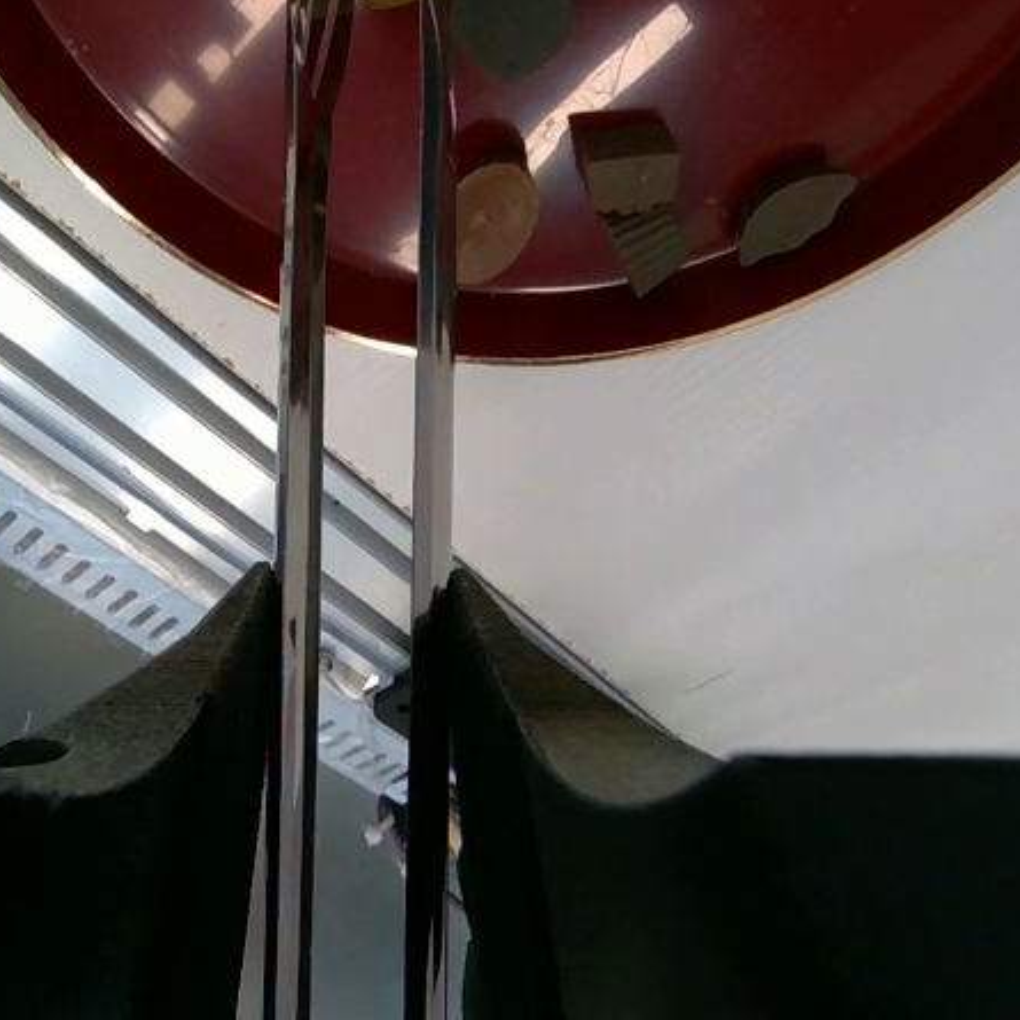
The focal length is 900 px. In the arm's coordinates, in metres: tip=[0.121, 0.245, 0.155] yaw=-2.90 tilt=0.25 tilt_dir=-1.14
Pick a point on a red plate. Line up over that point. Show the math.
Red plate: pixel (915, 51)
Going straight down, the gripper lands at: (390, 255)
Offset right in the picture ~ 0.130 m
Offset up in the picture ~ 0.059 m
Picture right, in the arm's axes = (cos(yaw), sin(yaw)) = (cos(-2.90), sin(-2.90)) = (-0.971, -0.239)
Picture up, in the arm's axes = (-sin(yaw), cos(yaw)) = (0.239, -0.971)
Move = offset right * picture right + offset up * picture up = 0.130 * (-0.971, -0.239) + 0.059 * (0.239, -0.971) = (-0.112, -0.088) m
Target = tip + move = (0.121, 0.245) + (-0.112, -0.088) = (0.009, 0.157) m
Length of the move = sqrt((-0.112)**2 + (-0.088)**2) = 0.142 m
Lined up before the move (within 0.02 m)? 0.142 >= 0.02, so no
